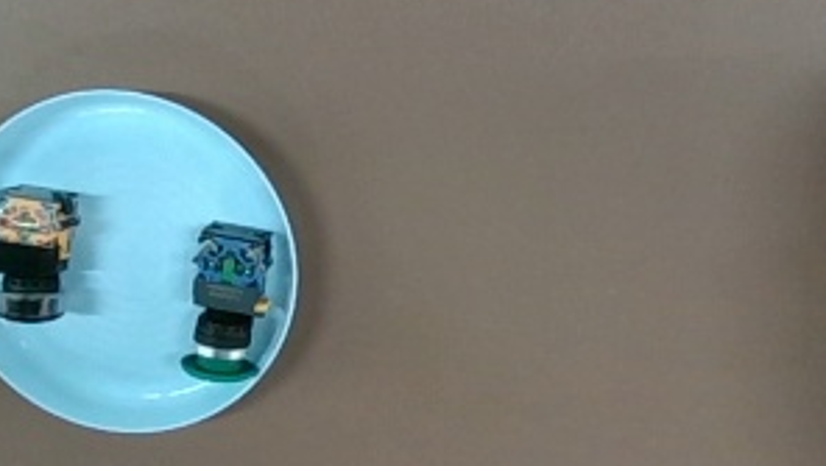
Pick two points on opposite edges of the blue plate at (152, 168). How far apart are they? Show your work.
Real span ≈ 17.6 cm
Edges: (121, 93), (121, 431)
Span in the image = 431 - 93 = 338 px
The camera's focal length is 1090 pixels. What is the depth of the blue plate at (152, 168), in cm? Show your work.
Distance = focal length * real span / span in the image = 1090 * 17.6 / 338 = 56.8 cm
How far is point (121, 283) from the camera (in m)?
0.568
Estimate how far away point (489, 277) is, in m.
0.591
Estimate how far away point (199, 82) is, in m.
0.556
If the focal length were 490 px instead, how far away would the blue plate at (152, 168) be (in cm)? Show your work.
Distance = focal length * real span / span in the image = 490 * 17.6 / 338 = 25.5 cm
